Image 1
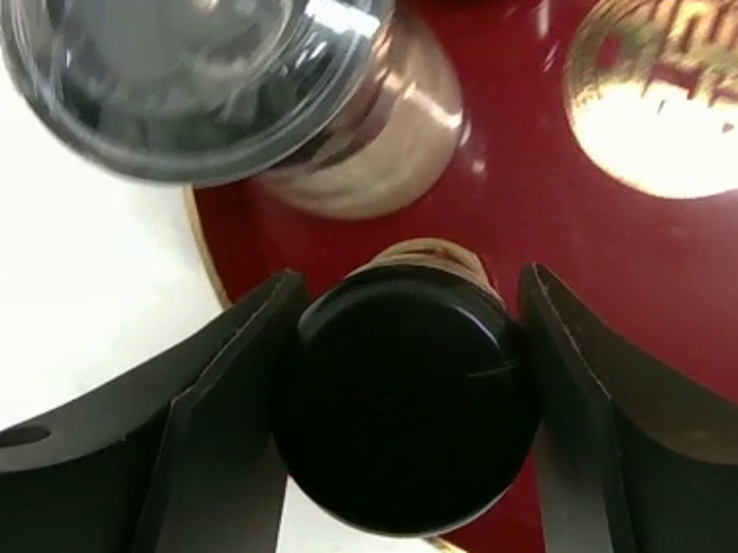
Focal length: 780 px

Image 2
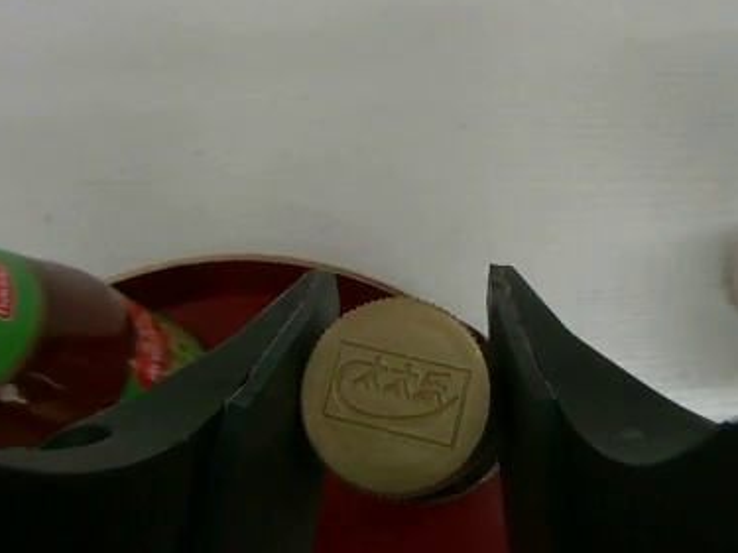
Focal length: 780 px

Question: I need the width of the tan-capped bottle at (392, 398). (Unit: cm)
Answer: approx. 2.4cm

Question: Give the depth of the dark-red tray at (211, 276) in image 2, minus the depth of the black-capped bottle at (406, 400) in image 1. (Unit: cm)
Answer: 19.8cm

